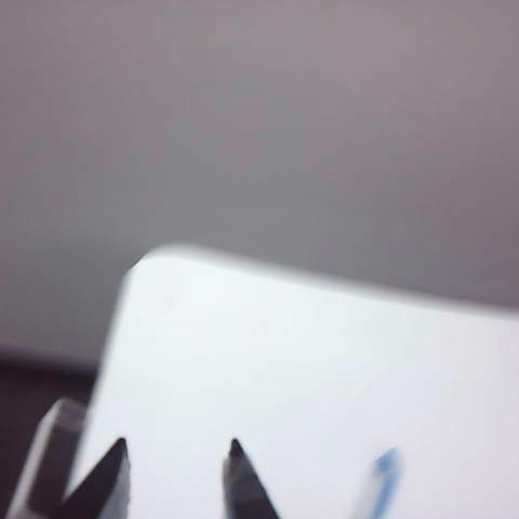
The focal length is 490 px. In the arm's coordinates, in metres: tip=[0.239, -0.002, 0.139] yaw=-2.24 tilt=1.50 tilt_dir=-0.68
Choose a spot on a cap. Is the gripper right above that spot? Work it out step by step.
Cap: pixel (385, 474)
Where the gripper would land: below the image
Gap right in the image ≈ 0.140 m
Gap up in the image ≈ 0.137 m
Image right, in the arm's axes = (cos(yaw), sin(yaw)) = (cos(-2.24), sin(-2.24)) = (-0.620, -0.784)
Image up, in the arm's axes = (-sin(yaw), cos(yaw)) = (0.784, -0.620)
Move = gap right * image right + gap up * image up = 0.140 * (-0.620, -0.784) + 0.137 * (0.784, -0.620) = (0.021, -0.195) m
New position = tip + move = (0.239, -0.002) + (0.021, -0.195) = (0.260, -0.197) m
Distance to move = sqrt(0.021^2 + (-0.195)^2) = 0.196 m
Lined up (within 0.02 m)? 0.196 >= 0.02, so no
